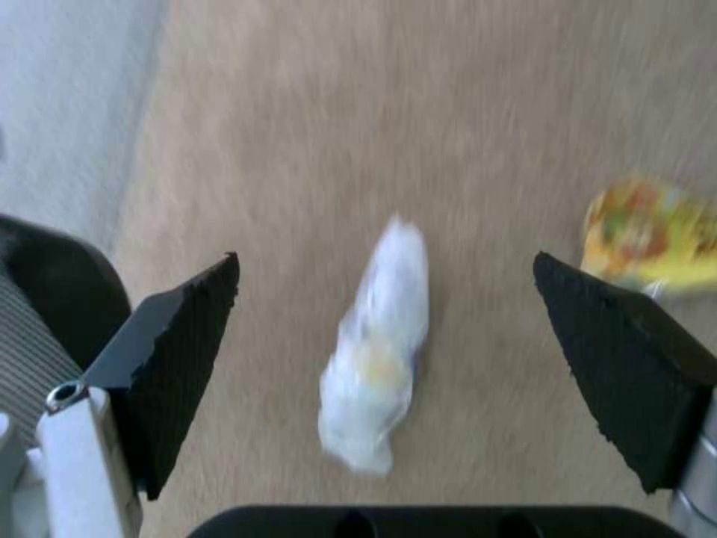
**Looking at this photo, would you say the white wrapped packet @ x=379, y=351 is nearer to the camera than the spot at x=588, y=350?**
no

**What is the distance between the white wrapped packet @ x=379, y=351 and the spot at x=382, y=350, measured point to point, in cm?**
approx 0.2 centimeters

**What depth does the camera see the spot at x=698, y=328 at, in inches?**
Its depth is about 8.6 inches.

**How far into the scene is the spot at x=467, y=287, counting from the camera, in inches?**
Roughly 11.5 inches from the viewpoint.

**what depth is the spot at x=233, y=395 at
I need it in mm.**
Looks like 387 millimeters.

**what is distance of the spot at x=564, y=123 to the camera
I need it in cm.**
28.1 centimeters, roughly.

